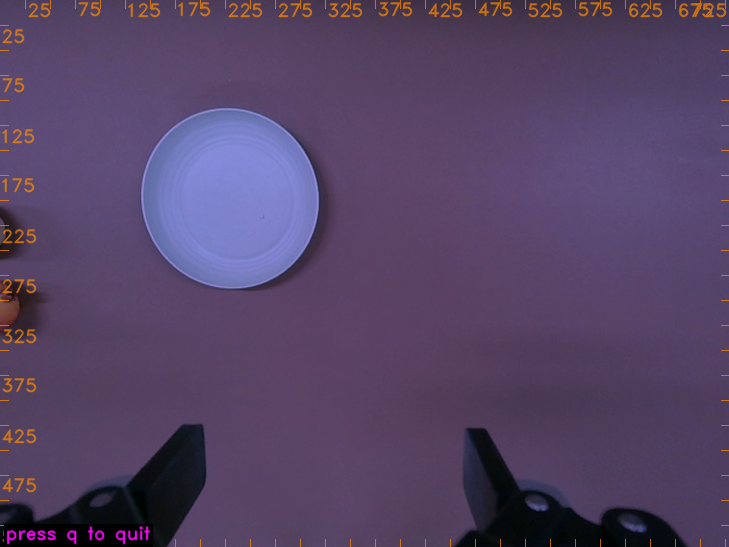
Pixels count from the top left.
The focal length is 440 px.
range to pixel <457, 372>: 23.7 inches.
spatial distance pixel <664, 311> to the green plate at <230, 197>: 23.6 inches.
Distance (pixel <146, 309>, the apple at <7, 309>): 6.5 inches.
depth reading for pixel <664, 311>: 23.2 inches.
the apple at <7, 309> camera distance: 22.1 inches.
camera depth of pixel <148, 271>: 23.4 inches.
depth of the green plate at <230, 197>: 22.7 inches.
